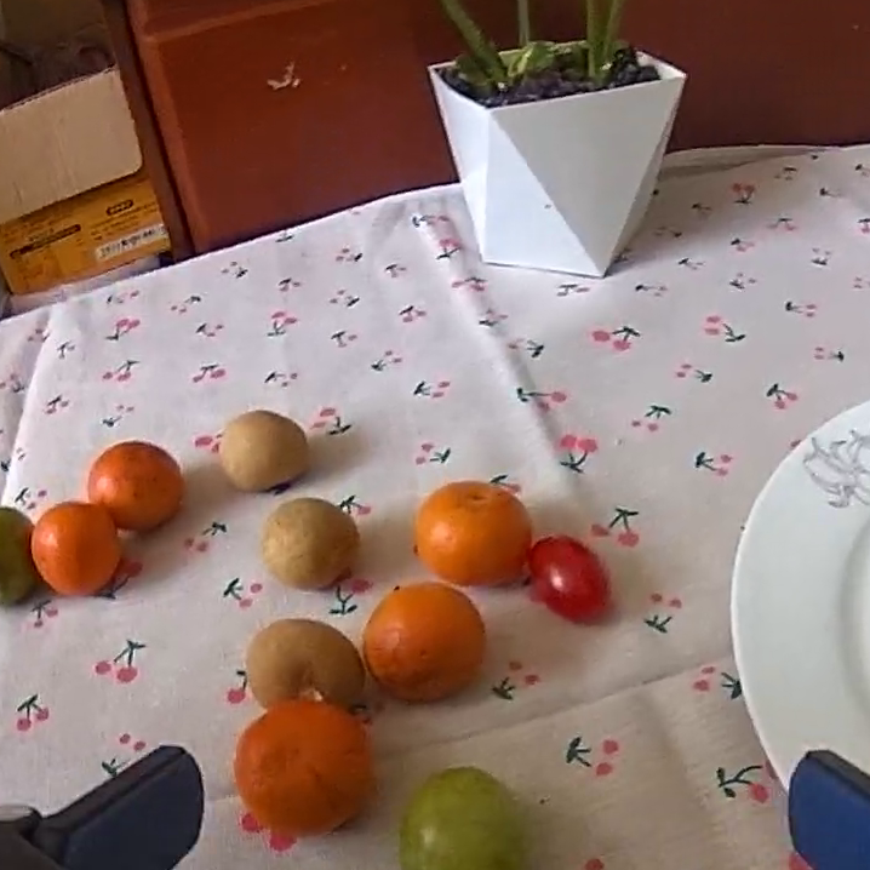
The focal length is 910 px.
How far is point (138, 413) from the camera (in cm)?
33.5
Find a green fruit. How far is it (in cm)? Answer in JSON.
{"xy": [463, 846], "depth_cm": 18.8}
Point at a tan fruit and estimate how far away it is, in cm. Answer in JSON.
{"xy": [303, 660], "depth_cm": 22.3}
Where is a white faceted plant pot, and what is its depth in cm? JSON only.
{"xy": [557, 167], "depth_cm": 33.1}
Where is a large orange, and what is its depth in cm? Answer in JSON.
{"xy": [305, 763], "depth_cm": 20.1}
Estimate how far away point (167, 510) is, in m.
0.284
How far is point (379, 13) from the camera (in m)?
0.352
